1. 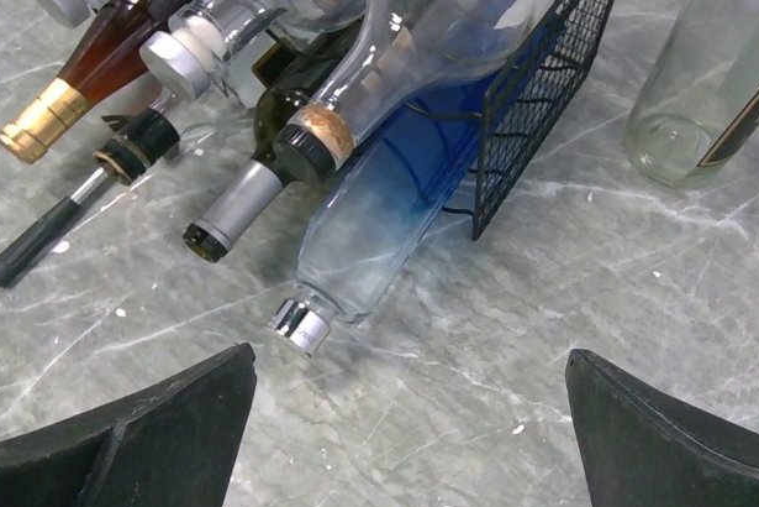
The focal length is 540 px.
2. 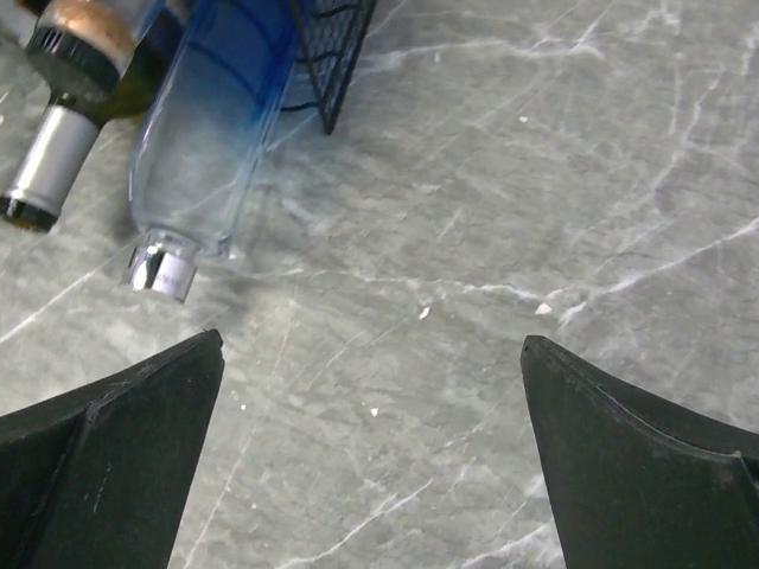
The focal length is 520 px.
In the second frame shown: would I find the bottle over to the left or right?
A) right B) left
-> B) left
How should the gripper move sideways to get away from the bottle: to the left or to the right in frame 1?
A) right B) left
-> A) right
